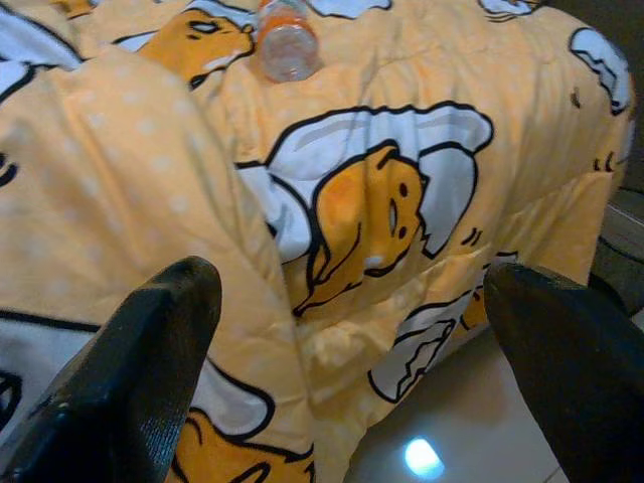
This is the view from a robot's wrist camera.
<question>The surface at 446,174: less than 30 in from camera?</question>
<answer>Yep</answer>
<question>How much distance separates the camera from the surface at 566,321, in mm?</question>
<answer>73 mm.</answer>
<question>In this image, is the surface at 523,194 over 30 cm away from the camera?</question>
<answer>Yep</answer>
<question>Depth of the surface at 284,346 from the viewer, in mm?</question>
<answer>264 mm, roughly.</answer>
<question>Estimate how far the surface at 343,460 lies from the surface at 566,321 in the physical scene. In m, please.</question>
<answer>I'd say 0.42 m.</answer>
